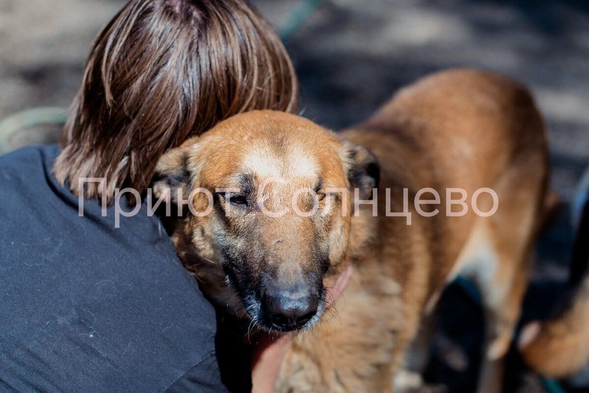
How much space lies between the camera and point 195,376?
1907 mm

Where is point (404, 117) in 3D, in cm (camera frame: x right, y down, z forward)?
(61, -43, 323)

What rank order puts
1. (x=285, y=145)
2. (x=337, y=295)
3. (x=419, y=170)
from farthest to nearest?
(x=419, y=170) → (x=337, y=295) → (x=285, y=145)

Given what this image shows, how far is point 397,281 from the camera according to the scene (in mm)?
2723

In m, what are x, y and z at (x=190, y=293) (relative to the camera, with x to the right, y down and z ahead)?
(-0.36, 0.33, 1.99)

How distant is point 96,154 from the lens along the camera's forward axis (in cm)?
219

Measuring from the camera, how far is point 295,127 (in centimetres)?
218

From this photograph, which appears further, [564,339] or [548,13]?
[548,13]

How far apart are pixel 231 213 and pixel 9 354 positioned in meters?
0.83

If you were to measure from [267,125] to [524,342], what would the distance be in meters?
1.80

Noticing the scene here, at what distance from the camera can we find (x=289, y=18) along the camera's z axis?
6.91 m

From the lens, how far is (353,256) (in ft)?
8.13

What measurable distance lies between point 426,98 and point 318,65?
3212mm

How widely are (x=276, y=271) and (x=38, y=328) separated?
2.44ft

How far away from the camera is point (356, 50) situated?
6656 millimetres

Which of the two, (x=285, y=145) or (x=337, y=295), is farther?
(x=337, y=295)

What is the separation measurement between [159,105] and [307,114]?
11.4ft

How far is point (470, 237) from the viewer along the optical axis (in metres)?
3.38

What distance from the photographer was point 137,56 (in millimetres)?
2121

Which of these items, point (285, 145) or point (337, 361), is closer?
point (285, 145)

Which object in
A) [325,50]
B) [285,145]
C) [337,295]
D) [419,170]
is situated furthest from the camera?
[325,50]

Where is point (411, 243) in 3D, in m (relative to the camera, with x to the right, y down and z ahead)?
(0.57, 0.23, 2.85)

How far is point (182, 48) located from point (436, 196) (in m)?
1.54
